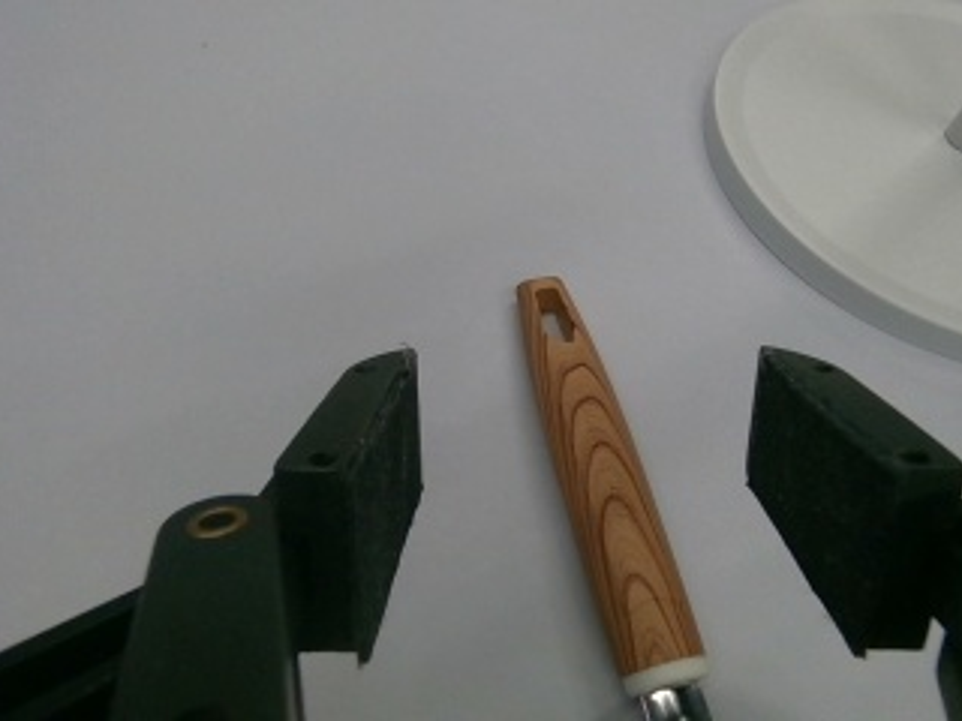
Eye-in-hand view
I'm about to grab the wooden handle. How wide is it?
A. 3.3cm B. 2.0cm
B.
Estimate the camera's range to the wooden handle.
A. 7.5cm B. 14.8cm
B.
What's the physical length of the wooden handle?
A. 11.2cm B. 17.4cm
A.
